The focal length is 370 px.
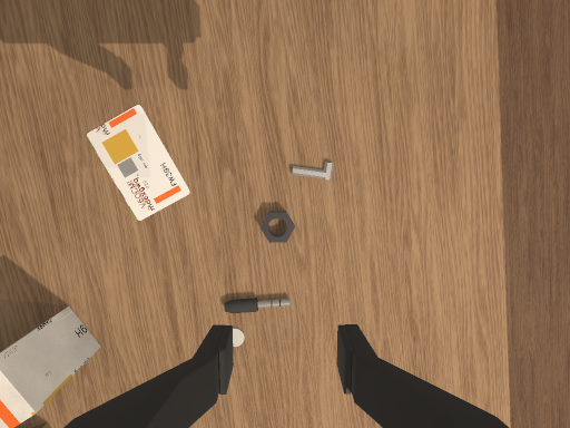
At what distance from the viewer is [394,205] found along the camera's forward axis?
0.325m

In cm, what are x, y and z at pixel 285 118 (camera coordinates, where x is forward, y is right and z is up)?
(31.4, 0.0, 8.1)

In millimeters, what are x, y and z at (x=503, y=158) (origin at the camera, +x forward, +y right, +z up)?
(1203, 714, 180)

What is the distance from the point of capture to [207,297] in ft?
1.106

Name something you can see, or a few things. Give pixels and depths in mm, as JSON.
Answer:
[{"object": "coin", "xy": [237, 337], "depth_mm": 341}, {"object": "box", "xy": [41, 366], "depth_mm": 278}, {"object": "card", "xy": [138, 163], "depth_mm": 318}, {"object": "hex key", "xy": [314, 173], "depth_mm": 314}, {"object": "nut", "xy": [277, 236], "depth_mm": 316}, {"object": "plug", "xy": [253, 304], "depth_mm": 326}]

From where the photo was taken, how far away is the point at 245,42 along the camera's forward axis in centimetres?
30.4

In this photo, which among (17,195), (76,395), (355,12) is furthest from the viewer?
(76,395)

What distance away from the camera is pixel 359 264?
333 mm

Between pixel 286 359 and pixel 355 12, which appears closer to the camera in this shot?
pixel 355 12

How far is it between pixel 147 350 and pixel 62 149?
0.195 metres

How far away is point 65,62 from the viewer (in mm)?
306

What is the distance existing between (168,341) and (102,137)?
0.630 feet

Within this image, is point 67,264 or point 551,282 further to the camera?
point 551,282

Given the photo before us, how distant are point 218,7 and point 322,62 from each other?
95 millimetres

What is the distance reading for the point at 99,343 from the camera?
34.4 cm

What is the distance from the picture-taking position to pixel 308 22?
0.302 m

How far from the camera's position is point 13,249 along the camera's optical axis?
1.083 feet

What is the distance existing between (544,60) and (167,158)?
4.321ft
